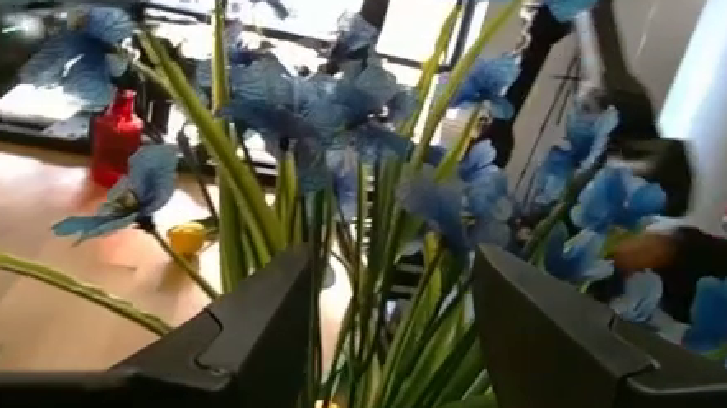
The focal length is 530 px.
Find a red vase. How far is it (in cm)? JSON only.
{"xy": [119, 125], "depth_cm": 69.8}
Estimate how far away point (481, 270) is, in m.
0.10
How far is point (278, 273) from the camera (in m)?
0.09
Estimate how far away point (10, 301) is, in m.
0.45
